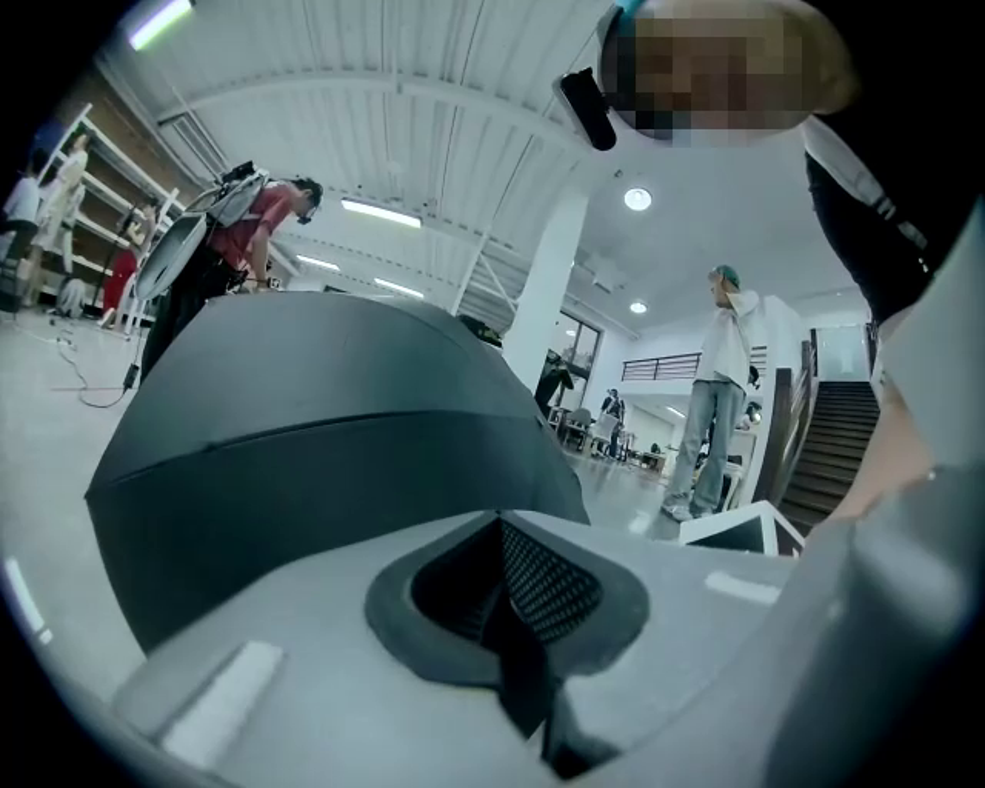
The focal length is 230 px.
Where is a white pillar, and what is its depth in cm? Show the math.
Position in the image: (539, 308)
Opposite edges: (527, 279), (566, 291)
Span in pixels = √((566 - 527)² + (291 - 279)²) = 41 px
Real span ≈ 30.2 cm
Depth = focal length × real span / span in pixels = 230 × 30.2 / 41 = 169.4 cm
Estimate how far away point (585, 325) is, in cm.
755.0
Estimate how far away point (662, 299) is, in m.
5.574
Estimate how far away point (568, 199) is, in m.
1.660
